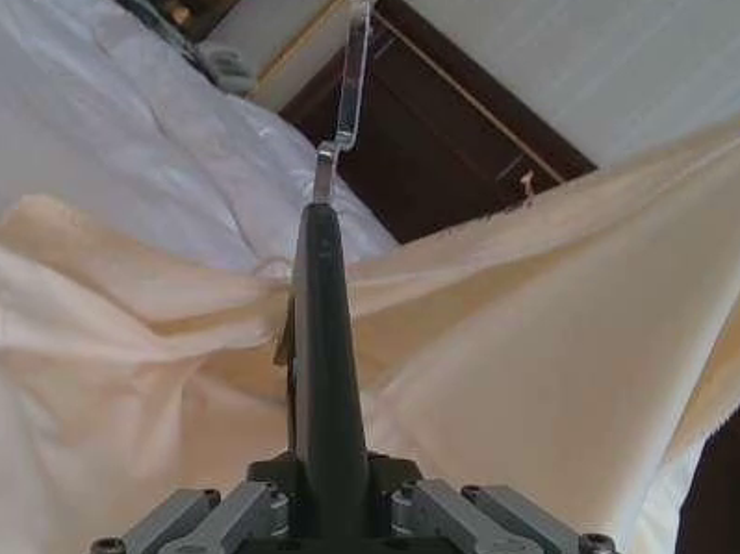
What's the z-distance of the surface at [182, 26] from the camera, in m?
The surface at [182, 26] sits about 2.56 m away.
Tell which is farther away: the surface at [221, 197] or the surface at [440, 10].
Probably the surface at [440, 10].
Guess how far the surface at [434, 160] is from the lens. Answer in m.
2.22 m.
From where this photo was taken, how far away is the surface at [17, 8], in m?
Maybe 1.05 m.
Range to the surface at [397, 110], in m?
Close to 2.31 m.
Estimate how far from the lens the surface at [421, 89] is. Answer in m.
Its depth is about 2.29 m.
The surface at [440, 10] from the surface at [421, 89], distance, in m?
Roughly 0.31 m.
